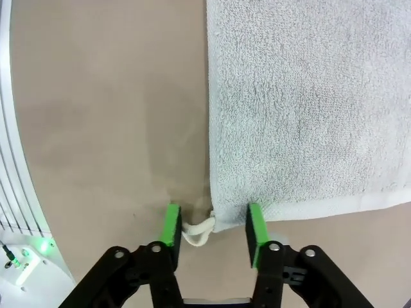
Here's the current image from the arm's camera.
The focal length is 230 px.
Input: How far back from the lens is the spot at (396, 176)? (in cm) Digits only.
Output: 15.5
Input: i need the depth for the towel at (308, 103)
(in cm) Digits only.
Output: 13.1
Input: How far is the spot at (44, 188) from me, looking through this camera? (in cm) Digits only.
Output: 14.6
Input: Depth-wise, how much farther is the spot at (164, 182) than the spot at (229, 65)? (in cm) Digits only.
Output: 2.6
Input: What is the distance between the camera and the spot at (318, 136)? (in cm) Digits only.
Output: 13.9
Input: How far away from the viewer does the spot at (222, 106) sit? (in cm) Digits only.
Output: 13.0
